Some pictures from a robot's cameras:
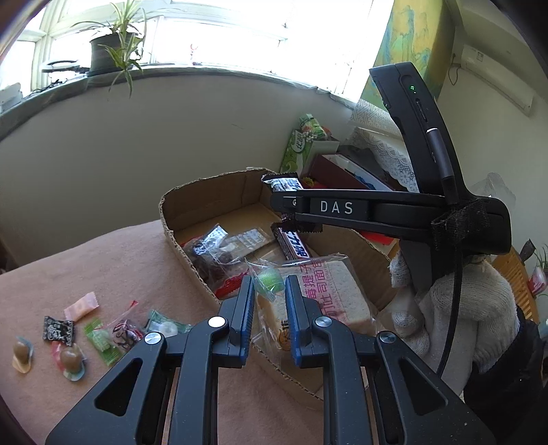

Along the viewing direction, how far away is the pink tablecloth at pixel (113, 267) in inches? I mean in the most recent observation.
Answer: 7.5 in
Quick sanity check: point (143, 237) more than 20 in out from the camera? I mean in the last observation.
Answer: no
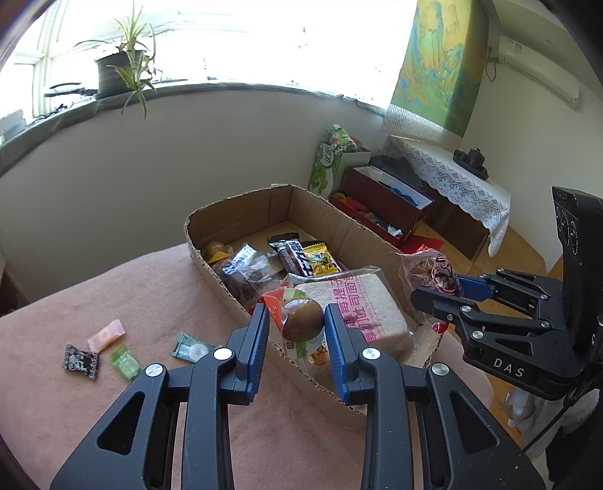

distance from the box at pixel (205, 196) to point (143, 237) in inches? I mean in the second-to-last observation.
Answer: 3.8 in
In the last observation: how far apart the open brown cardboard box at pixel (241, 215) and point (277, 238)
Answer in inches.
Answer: 2.2 in
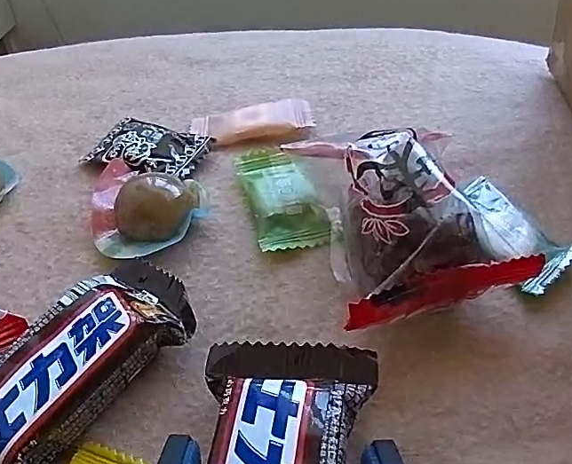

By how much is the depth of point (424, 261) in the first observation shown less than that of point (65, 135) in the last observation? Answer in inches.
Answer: 5.2 in
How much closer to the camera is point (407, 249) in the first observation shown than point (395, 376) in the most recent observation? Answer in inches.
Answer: 0.9 in
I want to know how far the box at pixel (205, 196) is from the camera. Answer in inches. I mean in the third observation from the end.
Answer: 10.0 in
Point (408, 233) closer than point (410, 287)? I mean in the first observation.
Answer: yes
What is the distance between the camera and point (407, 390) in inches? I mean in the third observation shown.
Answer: 5.1 in
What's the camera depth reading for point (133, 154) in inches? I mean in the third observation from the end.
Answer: 18.9 in
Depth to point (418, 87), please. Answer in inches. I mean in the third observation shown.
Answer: 8.8 in
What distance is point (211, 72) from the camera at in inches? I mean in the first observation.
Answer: 18.0 in
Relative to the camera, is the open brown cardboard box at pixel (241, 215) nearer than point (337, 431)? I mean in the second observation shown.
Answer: no
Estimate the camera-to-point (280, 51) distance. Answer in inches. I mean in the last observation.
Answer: 10.1 in
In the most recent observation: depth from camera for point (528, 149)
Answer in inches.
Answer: 7.6 in
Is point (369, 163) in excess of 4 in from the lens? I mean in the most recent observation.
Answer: yes
